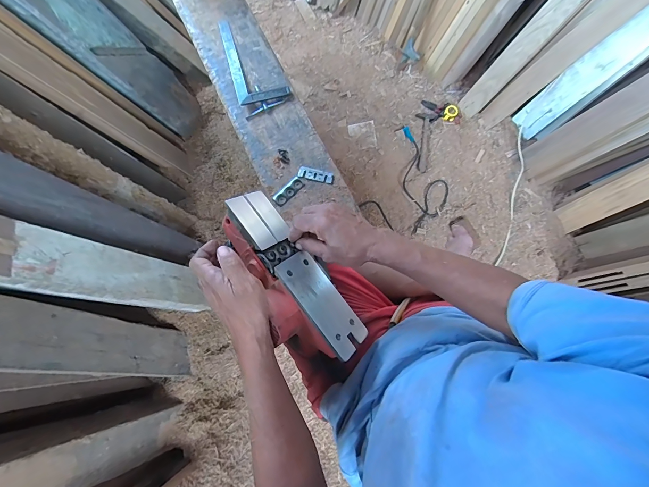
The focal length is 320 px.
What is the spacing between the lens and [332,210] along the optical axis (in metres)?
0.452

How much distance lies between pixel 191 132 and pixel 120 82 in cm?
32.2

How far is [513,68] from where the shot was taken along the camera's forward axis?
122.4 centimetres

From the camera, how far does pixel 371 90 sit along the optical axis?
1500 mm

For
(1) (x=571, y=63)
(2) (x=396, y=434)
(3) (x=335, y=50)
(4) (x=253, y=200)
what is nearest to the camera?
(2) (x=396, y=434)

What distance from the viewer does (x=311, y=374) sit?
53.9cm

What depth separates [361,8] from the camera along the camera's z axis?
5.038 feet

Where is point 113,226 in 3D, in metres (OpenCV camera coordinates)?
(-0.547, -0.043, 0.834)

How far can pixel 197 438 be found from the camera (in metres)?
0.882

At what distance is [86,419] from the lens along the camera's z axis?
755 millimetres

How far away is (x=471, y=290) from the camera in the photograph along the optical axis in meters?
0.411

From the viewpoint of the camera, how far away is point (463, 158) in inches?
55.35

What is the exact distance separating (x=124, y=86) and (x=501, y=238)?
1.490 metres

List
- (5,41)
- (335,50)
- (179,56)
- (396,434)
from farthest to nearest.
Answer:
(335,50), (179,56), (5,41), (396,434)

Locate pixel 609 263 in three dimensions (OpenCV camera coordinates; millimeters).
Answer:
(1090, 76, 1231)

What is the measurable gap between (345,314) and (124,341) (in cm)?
58.8

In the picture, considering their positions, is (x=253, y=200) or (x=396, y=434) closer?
(x=396, y=434)

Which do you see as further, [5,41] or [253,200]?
[5,41]

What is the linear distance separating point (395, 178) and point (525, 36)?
66.8cm

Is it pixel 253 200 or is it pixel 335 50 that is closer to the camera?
pixel 253 200

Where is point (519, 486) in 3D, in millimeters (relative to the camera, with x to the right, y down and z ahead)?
(135, 168, 223)

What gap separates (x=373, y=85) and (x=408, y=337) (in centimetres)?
134.4

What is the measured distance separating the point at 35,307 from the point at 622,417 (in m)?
0.844
